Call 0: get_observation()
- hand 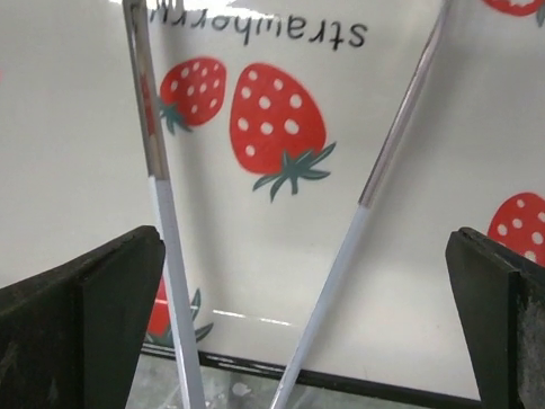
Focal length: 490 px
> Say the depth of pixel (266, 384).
0.244 meters
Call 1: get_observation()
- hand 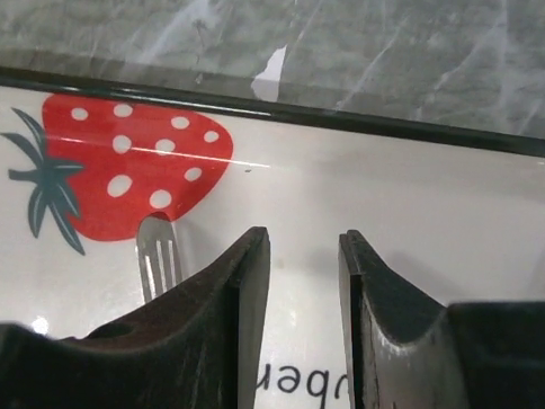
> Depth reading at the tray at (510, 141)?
0.173 meters
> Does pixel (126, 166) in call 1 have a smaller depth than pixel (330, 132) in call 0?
yes
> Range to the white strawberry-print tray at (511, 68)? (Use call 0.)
0.215 meters
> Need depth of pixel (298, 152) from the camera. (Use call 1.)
0.184 meters
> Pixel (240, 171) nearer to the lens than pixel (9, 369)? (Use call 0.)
no
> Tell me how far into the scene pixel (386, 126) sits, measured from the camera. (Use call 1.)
0.176 meters
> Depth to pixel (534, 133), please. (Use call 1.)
0.174 meters
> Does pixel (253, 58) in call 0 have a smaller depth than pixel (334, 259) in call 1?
no
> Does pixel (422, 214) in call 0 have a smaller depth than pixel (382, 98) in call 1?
no
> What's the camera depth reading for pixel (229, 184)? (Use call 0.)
0.244 meters
